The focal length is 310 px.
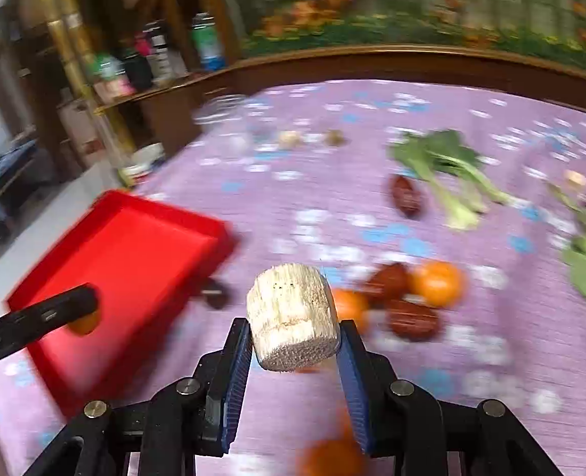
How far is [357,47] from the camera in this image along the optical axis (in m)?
1.10

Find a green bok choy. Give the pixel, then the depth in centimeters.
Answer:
[448,172], 33.2 centimeters

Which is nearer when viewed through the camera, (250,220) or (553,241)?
(553,241)

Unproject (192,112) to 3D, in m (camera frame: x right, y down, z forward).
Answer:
(-0.517, -0.654, 1.471)

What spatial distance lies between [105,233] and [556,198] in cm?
58.2

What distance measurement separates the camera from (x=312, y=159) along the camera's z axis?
419 millimetres

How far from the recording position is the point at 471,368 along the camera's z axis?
0.17m

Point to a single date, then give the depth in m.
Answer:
[407,197], 0.289 m

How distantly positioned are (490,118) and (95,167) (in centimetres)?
376.3

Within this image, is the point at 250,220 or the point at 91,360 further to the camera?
the point at 250,220

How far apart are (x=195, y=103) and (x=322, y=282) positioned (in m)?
1.58

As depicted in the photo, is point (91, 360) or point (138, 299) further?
point (138, 299)

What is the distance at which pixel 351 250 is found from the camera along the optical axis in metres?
0.28

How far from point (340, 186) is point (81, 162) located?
3856 millimetres

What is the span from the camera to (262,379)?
207mm

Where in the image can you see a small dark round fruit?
(214,295)

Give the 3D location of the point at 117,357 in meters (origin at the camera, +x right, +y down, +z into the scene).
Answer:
(-0.140, 0.095, 0.209)

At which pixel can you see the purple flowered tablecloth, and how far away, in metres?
(541, 370), 0.155 metres

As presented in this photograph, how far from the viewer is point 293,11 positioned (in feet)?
3.72

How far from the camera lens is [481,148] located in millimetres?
363

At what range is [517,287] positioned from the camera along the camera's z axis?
0.21 meters
